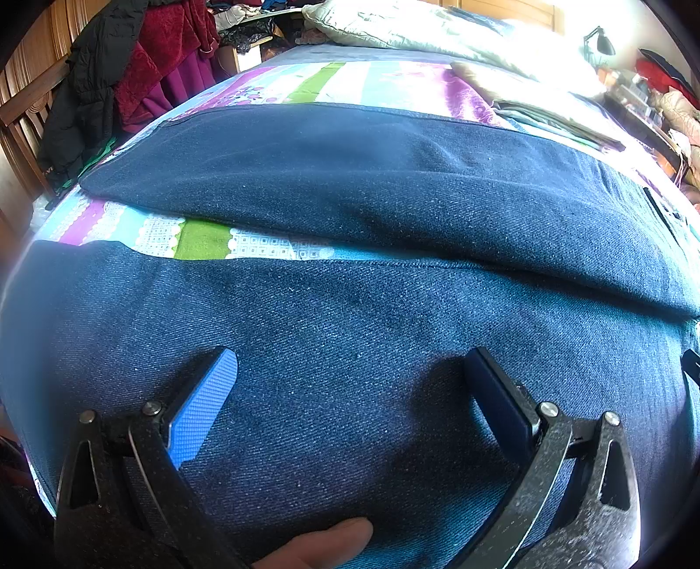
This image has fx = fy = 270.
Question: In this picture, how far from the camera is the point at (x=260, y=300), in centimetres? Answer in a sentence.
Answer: The point at (x=260, y=300) is at a depth of 12.9 centimetres.

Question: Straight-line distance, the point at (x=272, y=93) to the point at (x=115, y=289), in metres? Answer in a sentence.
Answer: A straight line from the point at (x=272, y=93) to the point at (x=115, y=289) would be 0.404 metres long.

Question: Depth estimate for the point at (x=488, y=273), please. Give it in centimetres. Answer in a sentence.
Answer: In camera coordinates, the point at (x=488, y=273) has a depth of 13.4 centimetres.

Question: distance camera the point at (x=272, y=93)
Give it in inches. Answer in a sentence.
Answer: The z-distance from the camera to the point at (x=272, y=93) is 14.4 inches.

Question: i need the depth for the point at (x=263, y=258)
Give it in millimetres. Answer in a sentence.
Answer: The point at (x=263, y=258) is at a depth of 143 millimetres.

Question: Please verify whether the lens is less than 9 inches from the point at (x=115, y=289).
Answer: Yes

